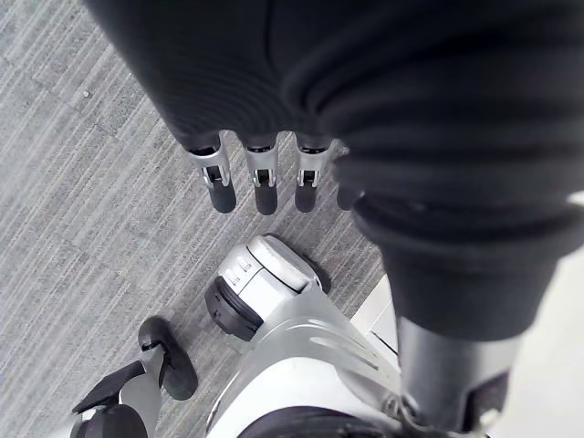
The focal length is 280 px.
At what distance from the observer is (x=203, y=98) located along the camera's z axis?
0.082 meters

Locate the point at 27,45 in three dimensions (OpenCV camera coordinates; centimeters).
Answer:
(-48.1, -31.9, 47.5)

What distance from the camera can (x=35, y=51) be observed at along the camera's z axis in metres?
0.478

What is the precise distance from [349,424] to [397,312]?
1.82 inches

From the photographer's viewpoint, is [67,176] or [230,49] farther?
[67,176]

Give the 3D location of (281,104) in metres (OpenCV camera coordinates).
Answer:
(-0.006, -0.035, 0.080)

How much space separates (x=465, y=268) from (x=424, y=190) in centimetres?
2.1

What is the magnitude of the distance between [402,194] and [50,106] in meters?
0.673

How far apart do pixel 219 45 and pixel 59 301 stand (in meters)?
0.676

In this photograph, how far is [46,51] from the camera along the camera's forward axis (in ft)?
1.577

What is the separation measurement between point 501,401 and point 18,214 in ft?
2.391

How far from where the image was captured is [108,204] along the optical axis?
0.521 m

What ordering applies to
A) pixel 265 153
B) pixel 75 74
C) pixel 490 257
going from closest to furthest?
1. pixel 490 257
2. pixel 265 153
3. pixel 75 74

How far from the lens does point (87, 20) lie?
48.4 cm

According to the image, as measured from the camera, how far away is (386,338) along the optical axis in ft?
1.600

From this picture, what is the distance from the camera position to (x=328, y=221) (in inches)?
21.67

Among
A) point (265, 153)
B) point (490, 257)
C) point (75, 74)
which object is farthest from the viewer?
point (75, 74)

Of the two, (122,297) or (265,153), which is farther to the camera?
(122,297)

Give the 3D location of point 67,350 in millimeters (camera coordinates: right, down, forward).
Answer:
(-465, 247, 546)

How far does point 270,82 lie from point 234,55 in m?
0.011

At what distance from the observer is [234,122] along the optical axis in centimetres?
9.3

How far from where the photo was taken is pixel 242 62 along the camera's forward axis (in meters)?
0.068

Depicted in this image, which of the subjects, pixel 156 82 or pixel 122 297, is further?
pixel 122 297
